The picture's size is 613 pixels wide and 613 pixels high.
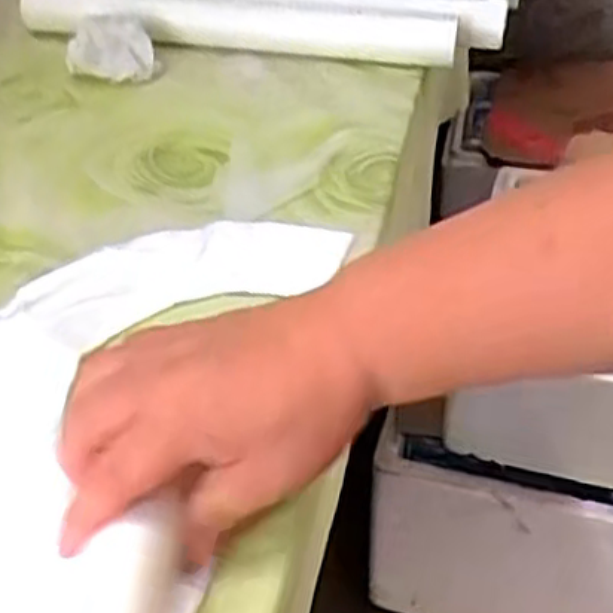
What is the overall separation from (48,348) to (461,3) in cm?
42.1

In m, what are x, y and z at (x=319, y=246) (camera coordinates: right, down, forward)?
(0.008, -0.037, 0.575)

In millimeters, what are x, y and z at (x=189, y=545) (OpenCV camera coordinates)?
(-50, 103, 399)

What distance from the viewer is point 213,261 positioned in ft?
1.833

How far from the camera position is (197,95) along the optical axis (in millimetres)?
682

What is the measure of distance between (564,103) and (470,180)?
0.280 metres

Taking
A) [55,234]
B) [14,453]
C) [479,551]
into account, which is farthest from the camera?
[479,551]

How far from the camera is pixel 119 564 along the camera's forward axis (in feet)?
1.245

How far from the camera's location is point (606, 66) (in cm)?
133.1

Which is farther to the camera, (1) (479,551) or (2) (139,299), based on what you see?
(1) (479,551)

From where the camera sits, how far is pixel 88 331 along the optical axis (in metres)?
0.512

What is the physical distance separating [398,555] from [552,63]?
2.336ft

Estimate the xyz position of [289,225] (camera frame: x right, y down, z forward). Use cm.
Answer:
(-1.1, -5.1, 58.9)

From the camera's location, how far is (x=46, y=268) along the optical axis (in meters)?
0.559

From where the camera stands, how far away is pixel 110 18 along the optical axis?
70.5 centimetres

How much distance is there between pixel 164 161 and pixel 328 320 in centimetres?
29.5

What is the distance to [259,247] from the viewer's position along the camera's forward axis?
1.878ft

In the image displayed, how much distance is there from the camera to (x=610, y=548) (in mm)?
911

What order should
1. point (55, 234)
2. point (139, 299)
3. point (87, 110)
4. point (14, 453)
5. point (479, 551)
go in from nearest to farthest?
point (14, 453), point (139, 299), point (55, 234), point (87, 110), point (479, 551)

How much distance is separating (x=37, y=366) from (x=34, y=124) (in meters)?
0.236

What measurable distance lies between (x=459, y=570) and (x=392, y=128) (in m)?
0.541

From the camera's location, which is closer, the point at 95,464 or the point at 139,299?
the point at 95,464
